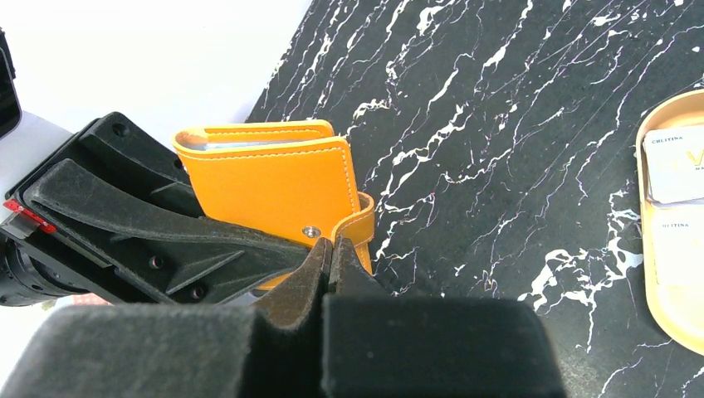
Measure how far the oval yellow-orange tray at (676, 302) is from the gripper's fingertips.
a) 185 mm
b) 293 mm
b)
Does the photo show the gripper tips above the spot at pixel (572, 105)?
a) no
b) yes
a)
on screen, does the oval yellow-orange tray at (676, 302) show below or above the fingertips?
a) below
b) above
a)
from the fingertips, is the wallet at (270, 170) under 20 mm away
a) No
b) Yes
a)
